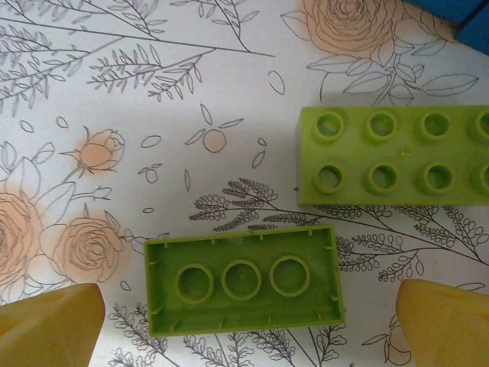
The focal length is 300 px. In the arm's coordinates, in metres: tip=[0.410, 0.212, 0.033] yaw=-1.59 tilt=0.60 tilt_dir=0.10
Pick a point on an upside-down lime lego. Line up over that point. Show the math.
Upside-down lime lego: pixel (243, 289)
Going straight down, the gripper lands at: (251, 292)
Offset right in the image ≈ -0.003 m
Offset up in the image ≈ 0.001 m
Image right, in the arm's axes = (cos(yaw), sin(yaw)) = (cos(-1.59), sin(-1.59)) = (-0.019, -1.000)
Image up, in the arm's axes = (-sin(yaw), cos(yaw)) = (1.000, -0.019)
Move = offset right × image right + offset up × image up = -0.003 × (-0.019, -1.000) + 0.001 × (1.000, -0.019) = (0.001, 0.003) m
Goal = tip + move = (0.410, 0.212) + (0.001, 0.003) = (0.411, 0.215) m
Length of the move = √(0.001² + 0.003²) = 0.003 m
Lined up already (within 0.02 m)? 0.003 < 0.02, so yes
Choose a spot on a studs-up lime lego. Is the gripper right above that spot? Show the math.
Studs-up lime lego: pixel (393, 164)
Going straight down, the gripper lands at: (251, 292)
Offset right in the image ≈ 0.044 m
Offset up in the image ≈ 0.039 m
Image right, in the arm's axes = (cos(yaw), sin(yaw)) = (cos(-1.59), sin(-1.59)) = (-0.019, -1.000)
Image up, in the arm's axes = (-sin(yaw), cos(yaw)) = (1.000, -0.019)
Move = offset right × image right + offset up × image up = 0.044 × (-0.019, -1.000) + 0.039 × (1.000, -0.019) = (0.038, -0.045) m
Goal = tip + move = (0.410, 0.212) + (0.038, -0.045) = (0.448, 0.167) m
Length of the move = √(0.038² + (-0.045)²) = 0.059 m
Lined up (within 0.02 m)? 0.059 ≥ 0.02, so no
